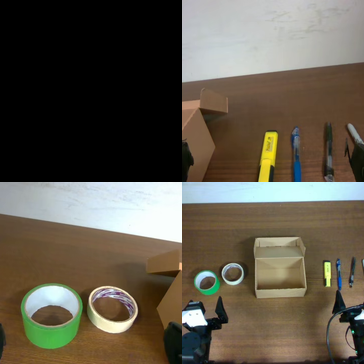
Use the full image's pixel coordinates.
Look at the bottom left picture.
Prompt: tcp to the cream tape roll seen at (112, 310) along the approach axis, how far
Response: 181 mm

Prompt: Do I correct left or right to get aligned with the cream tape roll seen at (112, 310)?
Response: Right

